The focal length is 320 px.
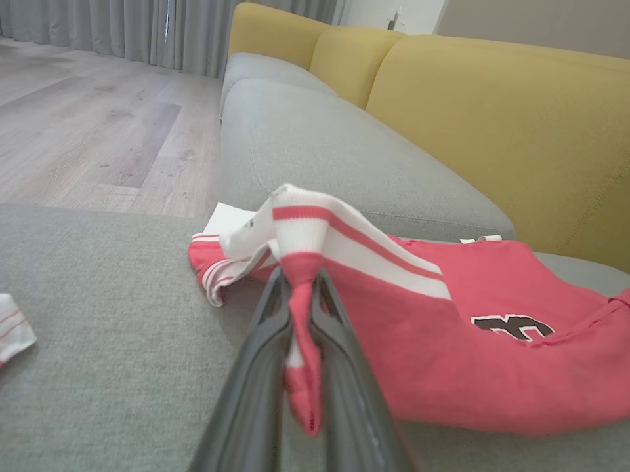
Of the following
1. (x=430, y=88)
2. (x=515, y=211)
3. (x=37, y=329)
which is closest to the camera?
(x=37, y=329)

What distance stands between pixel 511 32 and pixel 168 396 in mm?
1531

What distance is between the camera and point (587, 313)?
295mm

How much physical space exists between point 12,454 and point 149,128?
1690 millimetres

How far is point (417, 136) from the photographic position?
3.621 ft

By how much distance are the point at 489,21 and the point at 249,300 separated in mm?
1575

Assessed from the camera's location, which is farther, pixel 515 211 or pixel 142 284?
pixel 515 211

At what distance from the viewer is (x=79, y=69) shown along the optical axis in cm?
216.2

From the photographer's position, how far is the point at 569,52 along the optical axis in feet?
2.387

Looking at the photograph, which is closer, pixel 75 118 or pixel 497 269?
pixel 497 269

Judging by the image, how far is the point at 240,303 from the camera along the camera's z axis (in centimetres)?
21.2

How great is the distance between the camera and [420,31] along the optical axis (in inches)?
67.46

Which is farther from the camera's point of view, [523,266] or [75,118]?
[75,118]

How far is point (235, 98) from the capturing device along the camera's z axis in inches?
42.69

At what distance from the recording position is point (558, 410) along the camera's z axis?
173 mm

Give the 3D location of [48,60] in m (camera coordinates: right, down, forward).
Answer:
(-1.899, -1.262, 2.173)

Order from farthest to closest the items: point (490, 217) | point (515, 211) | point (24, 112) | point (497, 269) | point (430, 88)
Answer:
point (24, 112), point (430, 88), point (515, 211), point (490, 217), point (497, 269)

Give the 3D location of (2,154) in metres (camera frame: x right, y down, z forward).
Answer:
(-1.043, -0.277, 0.997)

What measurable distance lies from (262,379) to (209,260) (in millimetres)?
177

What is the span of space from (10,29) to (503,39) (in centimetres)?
368.5

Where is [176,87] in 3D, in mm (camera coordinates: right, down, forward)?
(-1035, -1112, 2375)

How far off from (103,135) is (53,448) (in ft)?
5.029

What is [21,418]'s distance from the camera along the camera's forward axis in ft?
0.397
